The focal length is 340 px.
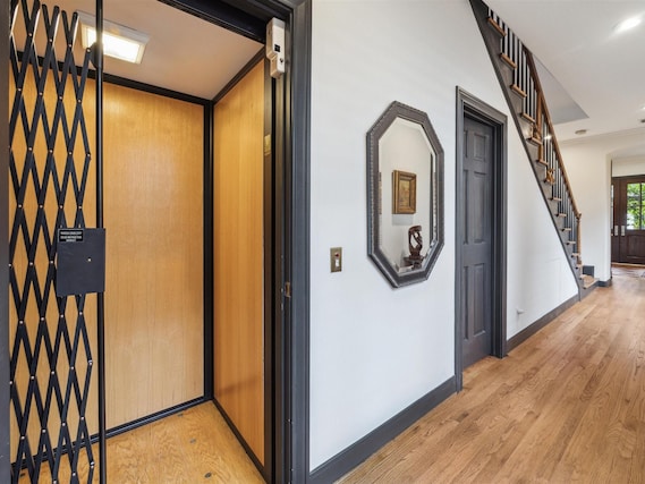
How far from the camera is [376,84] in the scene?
1.73m

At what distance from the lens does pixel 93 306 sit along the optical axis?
1.92 m

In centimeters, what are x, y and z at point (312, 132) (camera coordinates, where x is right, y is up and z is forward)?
(-4, 48, 146)

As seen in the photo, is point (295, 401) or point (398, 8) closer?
point (295, 401)

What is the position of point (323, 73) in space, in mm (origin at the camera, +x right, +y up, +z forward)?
(7, 750, 1493)

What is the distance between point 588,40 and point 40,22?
12.9 ft

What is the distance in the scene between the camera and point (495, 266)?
2911mm

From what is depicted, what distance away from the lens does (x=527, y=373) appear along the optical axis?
2.67 meters

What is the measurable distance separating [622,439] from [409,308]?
1387 millimetres

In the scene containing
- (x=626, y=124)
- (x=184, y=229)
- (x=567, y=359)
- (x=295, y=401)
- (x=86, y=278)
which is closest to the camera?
(x=86, y=278)

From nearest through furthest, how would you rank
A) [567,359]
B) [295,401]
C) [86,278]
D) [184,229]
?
[86,278]
[295,401]
[184,229]
[567,359]

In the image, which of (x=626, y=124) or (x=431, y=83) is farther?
(x=626, y=124)

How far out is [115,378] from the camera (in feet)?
6.57

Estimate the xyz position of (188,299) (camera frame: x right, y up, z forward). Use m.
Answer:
(-0.88, -0.38, 2.24)

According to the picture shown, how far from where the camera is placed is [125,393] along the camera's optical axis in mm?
2040

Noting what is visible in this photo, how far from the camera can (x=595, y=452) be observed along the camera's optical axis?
1.72 metres

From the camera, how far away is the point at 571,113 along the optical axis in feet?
16.3

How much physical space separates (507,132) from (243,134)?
2.34 metres

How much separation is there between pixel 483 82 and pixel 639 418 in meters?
2.53

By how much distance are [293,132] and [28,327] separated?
1613mm

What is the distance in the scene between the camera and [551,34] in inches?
112

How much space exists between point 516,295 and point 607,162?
495 centimetres
